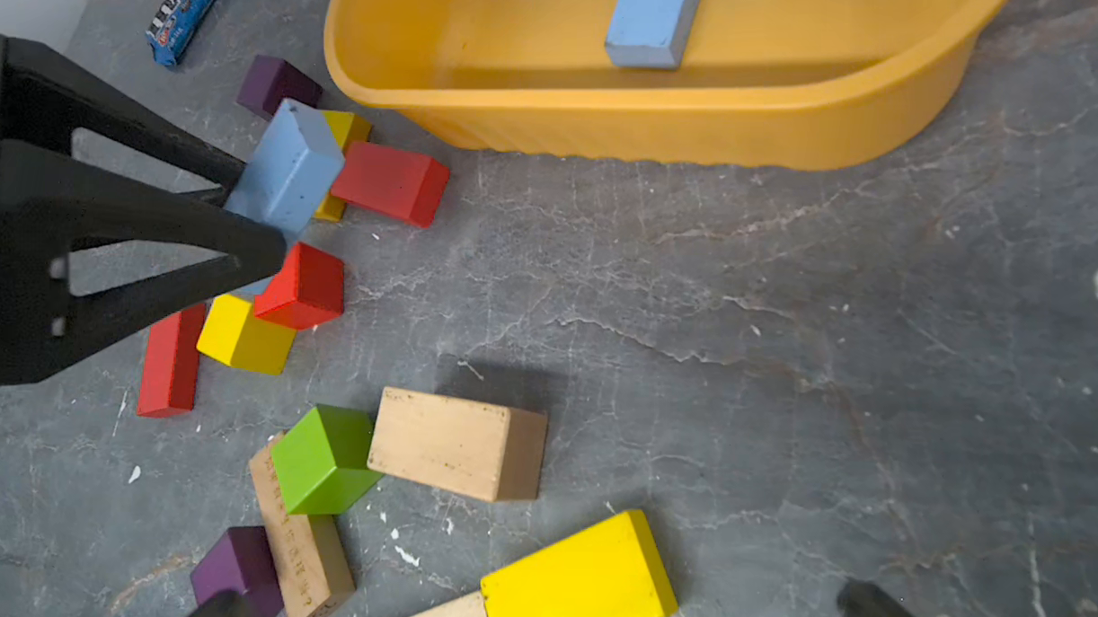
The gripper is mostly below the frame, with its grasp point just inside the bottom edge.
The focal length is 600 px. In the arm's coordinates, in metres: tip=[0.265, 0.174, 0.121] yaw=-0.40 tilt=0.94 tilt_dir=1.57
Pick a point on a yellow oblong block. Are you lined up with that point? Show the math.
Yellow oblong block: at (578, 594)
Where the gripper would land if it went straight down: (717, 572)
Gap right in the image ≈ -0.041 m
Gap up in the image ≈ -0.006 m
Image right, in the arm's axes = (cos(yaw), sin(yaw)) = (cos(-0.40), sin(-0.40)) = (0.921, -0.389)
Image up, in the arm's axes = (-sin(yaw), cos(yaw)) = (0.389, 0.921)
Move = gap right · image right + gap up · image up = -0.041 · (0.921, -0.389) + (-0.006) · (0.389, 0.921) = (-0.040, 0.010) m
Target = tip + move = (0.265, 0.174) + (-0.040, 0.010) = (0.225, 0.184) m
Length of the move = √((-0.040)² + 0.010²) = 0.041 m
Lined up (within 0.02 m)? 0.041 ≥ 0.02, so no
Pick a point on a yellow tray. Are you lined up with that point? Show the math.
Yellow tray: at (678, 127)
Where the gripper would land if it went straight down: (717, 572)
Gap right in the image ≈ 0.013 m, ignoring height (the point only appears left of the landing spot because of the viewpoint)
Gap up in the image ≈ 0.116 m
Image right, in the arm's axes = (cos(yaw), sin(yaw)) = (cos(-0.40), sin(-0.40)) = (0.921, -0.389)
Image up, in the arm's axes = (-sin(yaw), cos(yaw)) = (0.389, 0.921)
Move = gap right · image right + gap up · image up = 0.013 · (0.921, -0.389) + 0.116 · (0.389, 0.921) = (0.057, 0.102) m
Target = tip + move = (0.265, 0.174) + (0.057, 0.102) = (0.322, 0.276) m
Length of the move = √(0.057² + 0.102²) = 0.117 m
Lined up (within 0.02 m)? 0.117 ≥ 0.02, so no
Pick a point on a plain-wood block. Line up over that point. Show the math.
Plain-wood block: at (455, 443)
Where the gripper would land if it went straight down: (717, 572)
Gap right in the image ≈ -0.080 m
Gap up in the image ≈ 0.038 m
Image right, in the arm's axes = (cos(yaw), sin(yaw)) = (cos(-0.40), sin(-0.40)) = (0.921, -0.389)
Image up, in the arm's axes = (-sin(yaw), cos(yaw)) = (0.389, 0.921)
Move = gap right · image right + gap up · image up = -0.080 · (0.921, -0.389) + 0.038 · (0.389, 0.921) = (-0.059, 0.066) m
Target = tip + move = (0.265, 0.174) + (-0.059, 0.066) = (0.206, 0.240) m
Length of the move = √((-0.059)² + 0.066²) = 0.089 m
Lined up before moving (within 0.02 m)? 0.089 ≥ 0.02, so no
